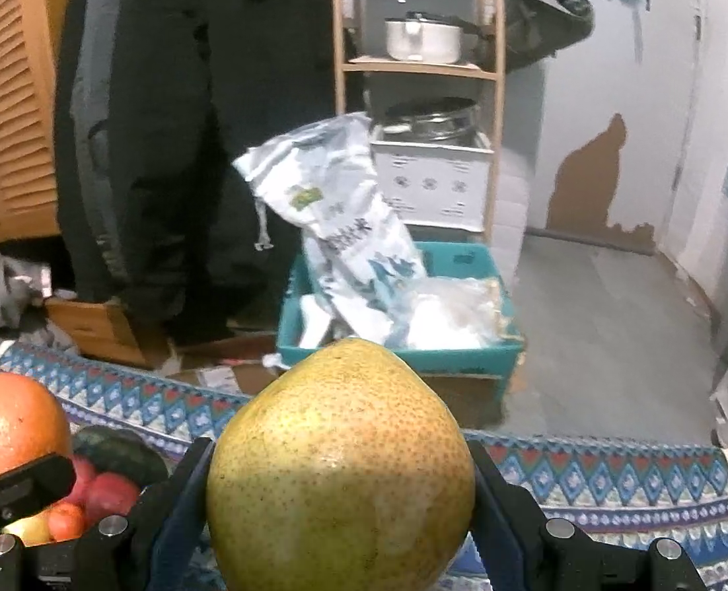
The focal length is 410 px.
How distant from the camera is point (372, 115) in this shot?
38.12 inches

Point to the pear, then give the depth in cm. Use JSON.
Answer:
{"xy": [340, 490], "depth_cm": 7.2}

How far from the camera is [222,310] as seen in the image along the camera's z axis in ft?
3.06

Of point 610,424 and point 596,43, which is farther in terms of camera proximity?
point 596,43

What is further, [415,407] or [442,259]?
[442,259]

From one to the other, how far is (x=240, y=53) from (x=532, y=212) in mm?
1357

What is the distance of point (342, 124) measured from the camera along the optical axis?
0.59 meters

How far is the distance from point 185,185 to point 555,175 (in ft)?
4.59

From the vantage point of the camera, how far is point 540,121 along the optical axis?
940mm

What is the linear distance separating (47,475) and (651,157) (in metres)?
1.90

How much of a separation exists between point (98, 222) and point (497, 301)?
66.0 cm

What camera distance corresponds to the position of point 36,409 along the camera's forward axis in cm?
11.8

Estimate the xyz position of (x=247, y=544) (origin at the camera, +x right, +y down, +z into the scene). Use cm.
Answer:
(-2.4, 5.1, 7.1)

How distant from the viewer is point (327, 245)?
580 mm

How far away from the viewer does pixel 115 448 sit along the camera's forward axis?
0.40 meters

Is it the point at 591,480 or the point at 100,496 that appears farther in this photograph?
the point at 591,480

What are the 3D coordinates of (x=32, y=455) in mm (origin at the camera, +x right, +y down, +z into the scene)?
(-127, 57, 108)

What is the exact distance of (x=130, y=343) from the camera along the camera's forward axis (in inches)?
35.61
